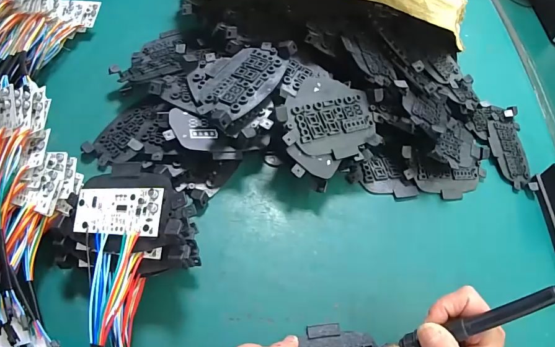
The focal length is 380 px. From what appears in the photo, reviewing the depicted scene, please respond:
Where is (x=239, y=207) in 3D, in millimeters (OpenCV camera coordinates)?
(-36, 32, 360)

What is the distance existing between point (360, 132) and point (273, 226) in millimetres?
126

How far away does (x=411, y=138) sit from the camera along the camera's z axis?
0.41 m

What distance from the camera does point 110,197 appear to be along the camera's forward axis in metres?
0.28

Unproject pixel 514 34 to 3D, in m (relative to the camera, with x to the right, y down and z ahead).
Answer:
(0.465, -0.301, 0.630)

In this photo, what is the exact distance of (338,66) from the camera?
0.41 meters

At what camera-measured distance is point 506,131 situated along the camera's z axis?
45.0cm

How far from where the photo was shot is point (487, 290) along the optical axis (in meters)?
0.34

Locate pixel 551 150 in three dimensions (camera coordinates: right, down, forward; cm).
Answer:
(40.7, -4.8, 46.8)

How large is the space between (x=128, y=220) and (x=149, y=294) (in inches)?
3.20

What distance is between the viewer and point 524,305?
205 millimetres

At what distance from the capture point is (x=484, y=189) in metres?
0.41

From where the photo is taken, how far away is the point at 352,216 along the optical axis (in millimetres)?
368

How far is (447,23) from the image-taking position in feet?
1.34
